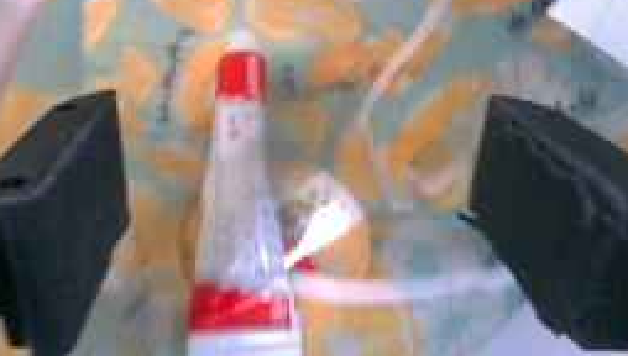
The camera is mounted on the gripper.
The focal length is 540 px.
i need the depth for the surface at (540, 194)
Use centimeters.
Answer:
The surface at (540, 194) appears at a camera distance of 9.7 centimeters.
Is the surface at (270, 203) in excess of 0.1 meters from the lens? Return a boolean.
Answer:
True
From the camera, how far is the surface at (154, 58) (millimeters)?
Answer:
The depth of the surface at (154, 58) is 217 millimeters.
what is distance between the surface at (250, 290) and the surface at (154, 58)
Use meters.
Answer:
The distance separating the surface at (250, 290) and the surface at (154, 58) is roughly 0.108 meters.
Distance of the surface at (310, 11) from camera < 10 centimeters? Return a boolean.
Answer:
False
